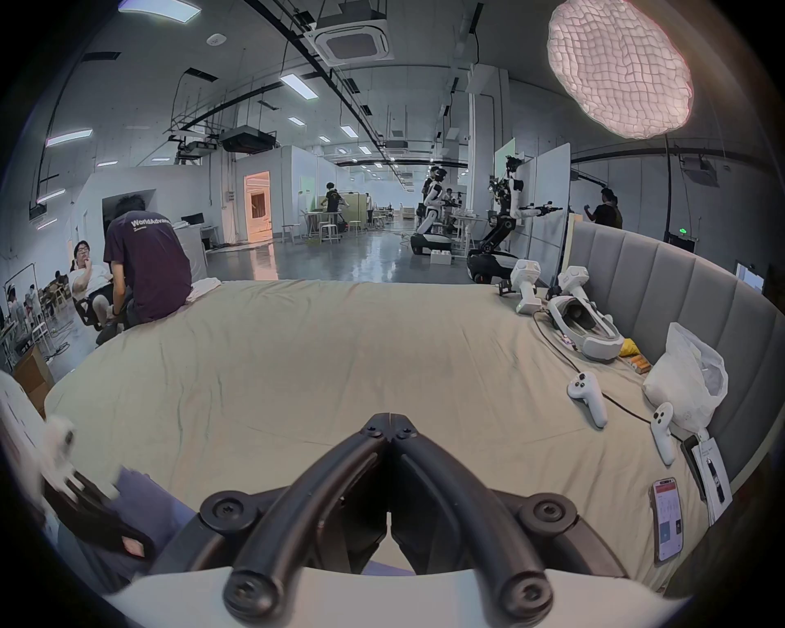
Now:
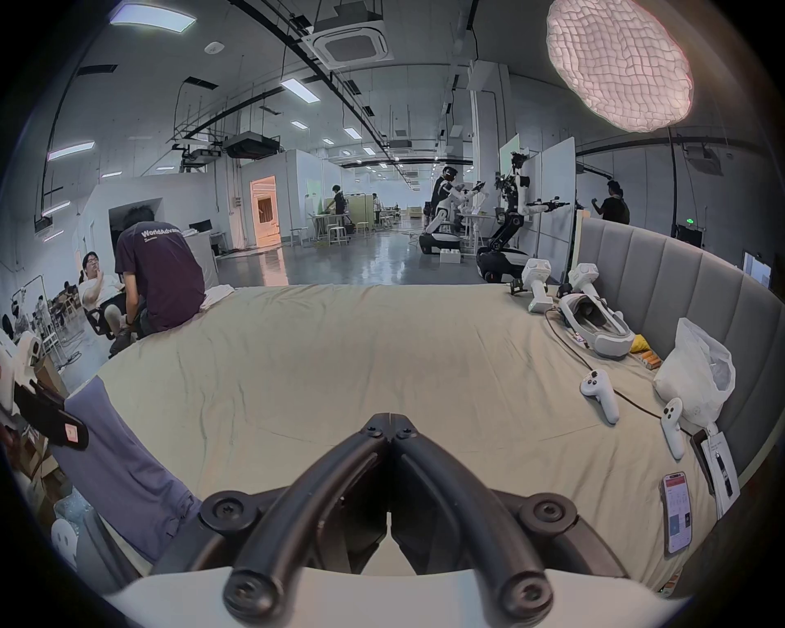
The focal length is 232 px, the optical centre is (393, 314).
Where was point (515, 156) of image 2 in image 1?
[510, 159]
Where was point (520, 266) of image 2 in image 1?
[510, 269]
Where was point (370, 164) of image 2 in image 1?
[365, 163]
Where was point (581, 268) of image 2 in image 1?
[571, 270]
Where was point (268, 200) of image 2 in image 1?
[261, 195]
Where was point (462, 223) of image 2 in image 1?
[454, 225]
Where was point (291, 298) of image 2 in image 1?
[277, 292]
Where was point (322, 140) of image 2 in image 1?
[318, 137]
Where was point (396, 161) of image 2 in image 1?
[392, 161]
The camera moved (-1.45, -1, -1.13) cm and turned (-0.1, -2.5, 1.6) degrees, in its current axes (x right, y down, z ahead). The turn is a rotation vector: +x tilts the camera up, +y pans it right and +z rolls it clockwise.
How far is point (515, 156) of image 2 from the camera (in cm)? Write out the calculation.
Same point in image 1: (510, 159)
Lens distortion: too large to triangulate
Depth by eye ≈ 196.7 cm
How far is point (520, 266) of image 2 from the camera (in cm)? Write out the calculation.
Same point in image 1: (510, 269)
Lens distortion: too large to triangulate
Depth by eye ≈ 227.2 cm
